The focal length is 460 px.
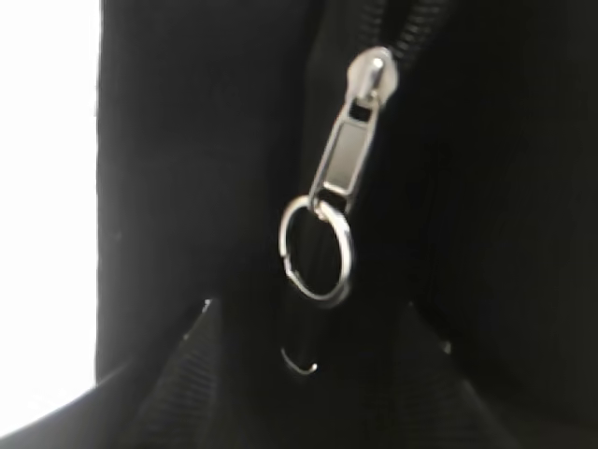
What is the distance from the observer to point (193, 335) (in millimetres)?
95

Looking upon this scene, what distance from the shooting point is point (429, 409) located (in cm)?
9.1

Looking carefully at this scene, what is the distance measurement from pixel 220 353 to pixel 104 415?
4.5 centimetres

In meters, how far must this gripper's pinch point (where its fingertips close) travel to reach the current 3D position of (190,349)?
0.039

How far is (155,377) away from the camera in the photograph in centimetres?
8.0

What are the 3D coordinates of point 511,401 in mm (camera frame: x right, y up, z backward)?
(34, -31, -74)

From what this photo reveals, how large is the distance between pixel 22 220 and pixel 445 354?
22.8 cm

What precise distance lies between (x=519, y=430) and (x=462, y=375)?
0.016m

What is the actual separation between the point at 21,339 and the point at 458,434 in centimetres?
17.7

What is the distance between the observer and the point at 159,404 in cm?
7.2

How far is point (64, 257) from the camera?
0.731ft

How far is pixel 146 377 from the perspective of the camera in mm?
80

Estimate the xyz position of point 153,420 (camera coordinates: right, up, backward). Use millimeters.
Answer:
(-22, -31, -68)

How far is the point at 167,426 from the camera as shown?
7.5 centimetres

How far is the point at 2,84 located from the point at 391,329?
29.9cm

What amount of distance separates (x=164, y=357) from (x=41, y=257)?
0.166 metres

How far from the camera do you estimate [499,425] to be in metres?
0.067

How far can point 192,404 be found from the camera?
9.1 cm

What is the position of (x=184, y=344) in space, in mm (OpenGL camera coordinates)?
(-23, -26, -91)

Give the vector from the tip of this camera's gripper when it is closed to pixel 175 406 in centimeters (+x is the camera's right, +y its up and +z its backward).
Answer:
(-2.4, -0.1, 4.1)
